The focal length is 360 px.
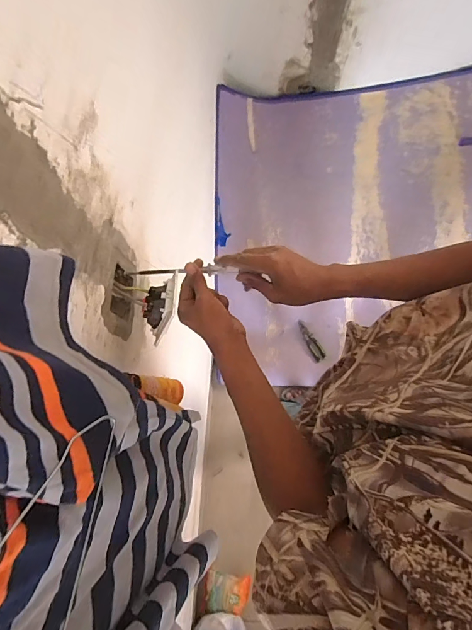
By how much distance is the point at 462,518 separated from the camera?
7.07 inches

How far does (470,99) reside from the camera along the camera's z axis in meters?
1.24

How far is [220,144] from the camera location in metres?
1.37

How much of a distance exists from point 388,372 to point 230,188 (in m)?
1.16

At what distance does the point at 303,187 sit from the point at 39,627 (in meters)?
1.45

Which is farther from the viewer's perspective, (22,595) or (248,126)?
(248,126)

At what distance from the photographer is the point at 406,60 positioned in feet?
4.13

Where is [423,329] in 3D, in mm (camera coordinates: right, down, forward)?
(229, 19, 430)

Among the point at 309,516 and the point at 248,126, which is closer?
the point at 309,516

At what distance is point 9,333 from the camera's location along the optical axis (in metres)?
0.24

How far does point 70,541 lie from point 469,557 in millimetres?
256

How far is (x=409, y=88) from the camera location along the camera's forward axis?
52.48 inches

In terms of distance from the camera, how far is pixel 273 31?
4.016 ft

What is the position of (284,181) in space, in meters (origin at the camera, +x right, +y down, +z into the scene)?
(0.194, -0.508, 1.440)

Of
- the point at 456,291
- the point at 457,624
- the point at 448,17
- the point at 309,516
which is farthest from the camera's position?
the point at 448,17

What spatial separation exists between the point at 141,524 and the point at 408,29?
1.50 metres

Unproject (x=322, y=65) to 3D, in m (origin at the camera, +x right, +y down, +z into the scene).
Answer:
(0.309, -0.868, 1.328)

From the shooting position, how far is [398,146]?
4.495ft

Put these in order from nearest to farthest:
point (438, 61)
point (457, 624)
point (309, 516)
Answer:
point (457, 624)
point (309, 516)
point (438, 61)

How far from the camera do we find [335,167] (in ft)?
4.70

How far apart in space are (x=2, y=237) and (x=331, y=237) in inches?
54.01

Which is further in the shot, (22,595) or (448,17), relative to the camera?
(448,17)

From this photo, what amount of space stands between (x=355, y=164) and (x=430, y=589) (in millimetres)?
1493
